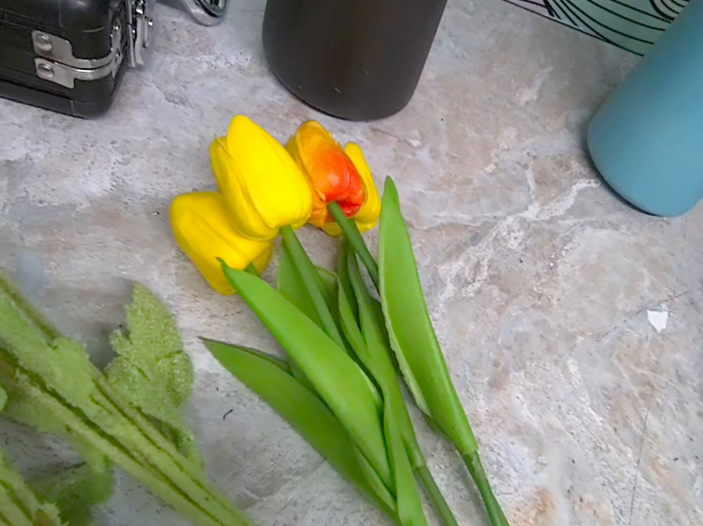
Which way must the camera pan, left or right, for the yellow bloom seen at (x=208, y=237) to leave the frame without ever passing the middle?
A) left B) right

B

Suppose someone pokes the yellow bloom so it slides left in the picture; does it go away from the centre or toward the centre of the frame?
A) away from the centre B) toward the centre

A

